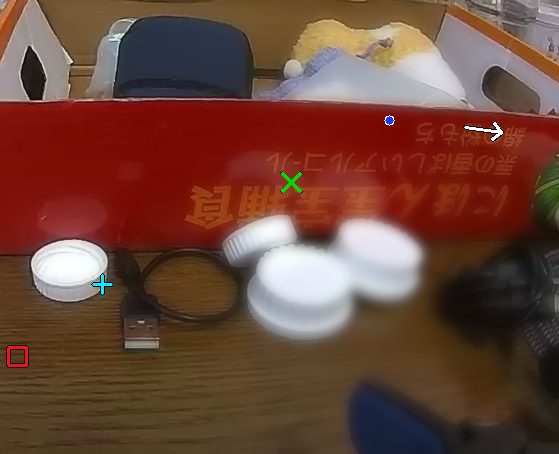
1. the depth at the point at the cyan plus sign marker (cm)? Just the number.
23.3
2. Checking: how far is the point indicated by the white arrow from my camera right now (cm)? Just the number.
26.5
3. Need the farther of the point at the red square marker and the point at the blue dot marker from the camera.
point at the blue dot marker
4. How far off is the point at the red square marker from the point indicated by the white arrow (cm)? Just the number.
21.9
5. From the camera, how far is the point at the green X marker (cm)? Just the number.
25.3
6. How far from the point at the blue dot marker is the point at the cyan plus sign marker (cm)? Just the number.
13.1
